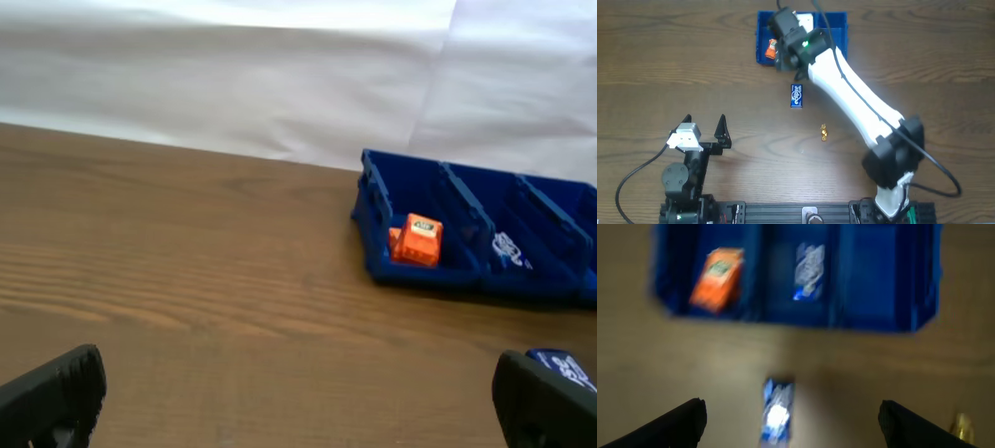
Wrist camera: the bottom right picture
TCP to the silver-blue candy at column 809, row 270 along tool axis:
20.3 cm
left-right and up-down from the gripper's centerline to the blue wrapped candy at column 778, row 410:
Left: 2.3 cm / down: 12.9 cm
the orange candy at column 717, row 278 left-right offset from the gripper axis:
Left: 9.6 cm
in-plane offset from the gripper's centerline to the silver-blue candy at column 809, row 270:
Right: 1.5 cm / up: 2.6 cm
